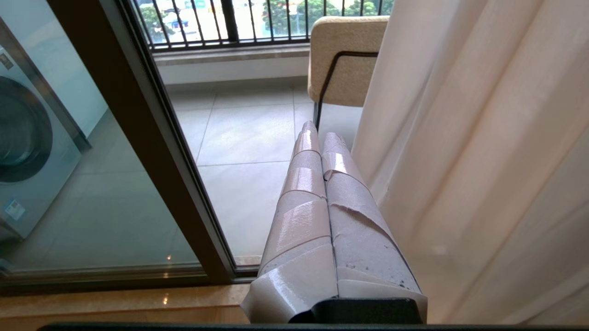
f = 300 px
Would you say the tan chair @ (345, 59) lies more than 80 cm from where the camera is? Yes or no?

yes

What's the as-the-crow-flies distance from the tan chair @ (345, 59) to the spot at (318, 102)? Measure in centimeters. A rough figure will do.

28 cm

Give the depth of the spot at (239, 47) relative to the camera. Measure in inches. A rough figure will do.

About 86 in.

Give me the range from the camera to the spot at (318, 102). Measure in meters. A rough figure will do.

1.51 m, roughly.

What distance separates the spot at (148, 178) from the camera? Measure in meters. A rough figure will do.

Roughly 0.76 m.

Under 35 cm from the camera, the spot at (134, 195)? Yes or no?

no

